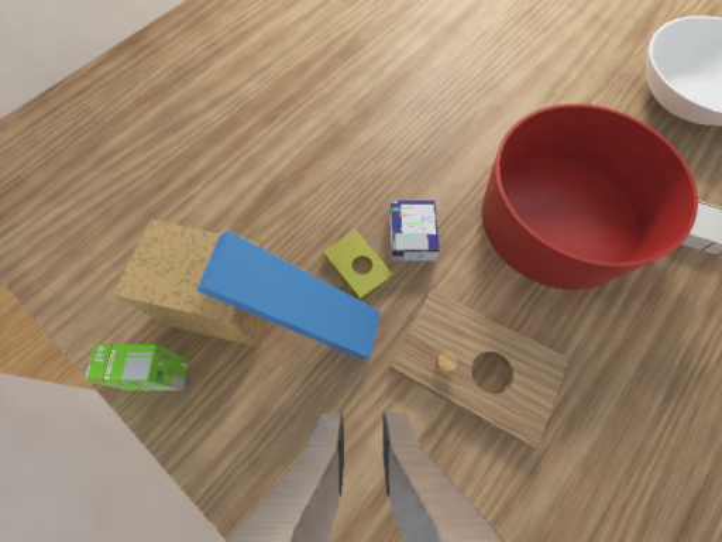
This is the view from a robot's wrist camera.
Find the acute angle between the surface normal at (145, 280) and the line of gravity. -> 0 degrees
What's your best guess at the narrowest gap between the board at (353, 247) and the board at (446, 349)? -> 1.6 inches
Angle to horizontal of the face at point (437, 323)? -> 0 degrees
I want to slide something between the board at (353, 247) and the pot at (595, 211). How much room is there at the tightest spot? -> 4.6 inches
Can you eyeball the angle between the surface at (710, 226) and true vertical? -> 90 degrees
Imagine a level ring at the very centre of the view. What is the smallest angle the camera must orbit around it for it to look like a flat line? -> 67 degrees
